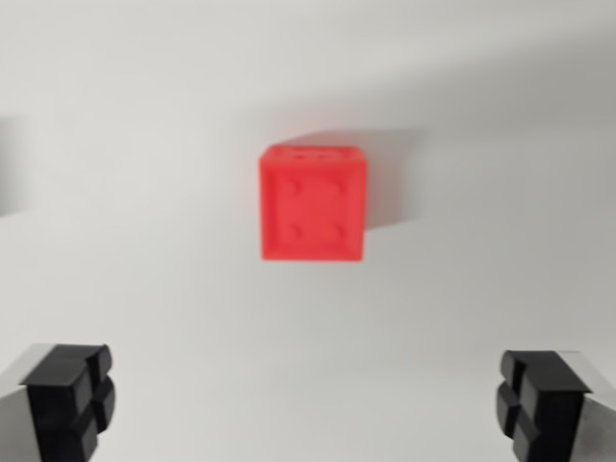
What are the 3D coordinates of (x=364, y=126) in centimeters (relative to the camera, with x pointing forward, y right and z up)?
(28.5, 2.9, 6.2)

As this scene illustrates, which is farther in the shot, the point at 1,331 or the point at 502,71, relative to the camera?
the point at 1,331

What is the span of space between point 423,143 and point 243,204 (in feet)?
0.376

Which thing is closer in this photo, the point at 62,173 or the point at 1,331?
the point at 62,173

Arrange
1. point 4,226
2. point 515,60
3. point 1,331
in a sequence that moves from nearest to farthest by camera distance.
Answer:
point 515,60 → point 4,226 → point 1,331

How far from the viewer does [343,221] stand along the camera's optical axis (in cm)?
25.1

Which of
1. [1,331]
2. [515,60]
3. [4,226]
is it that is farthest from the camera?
[1,331]

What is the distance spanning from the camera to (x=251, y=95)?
28.0 centimetres

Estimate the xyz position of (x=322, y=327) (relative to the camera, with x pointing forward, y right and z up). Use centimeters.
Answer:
(32.2, 0.5, -6.3)

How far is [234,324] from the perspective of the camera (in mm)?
322

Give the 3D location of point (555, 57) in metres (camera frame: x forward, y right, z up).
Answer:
(0.274, 0.134, 0.098)

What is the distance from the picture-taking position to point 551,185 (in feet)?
0.966

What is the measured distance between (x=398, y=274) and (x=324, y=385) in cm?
9.4

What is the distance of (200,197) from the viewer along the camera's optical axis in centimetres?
29.8

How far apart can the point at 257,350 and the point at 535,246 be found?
19.1cm

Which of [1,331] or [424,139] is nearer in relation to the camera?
[424,139]

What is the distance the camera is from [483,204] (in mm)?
298

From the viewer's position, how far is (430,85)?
10.97 inches

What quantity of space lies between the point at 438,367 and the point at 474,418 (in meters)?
0.048

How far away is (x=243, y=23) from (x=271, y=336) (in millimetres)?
192

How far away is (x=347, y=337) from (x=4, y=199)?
230 millimetres

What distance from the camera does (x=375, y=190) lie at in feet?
0.970

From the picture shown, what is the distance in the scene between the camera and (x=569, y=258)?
308mm
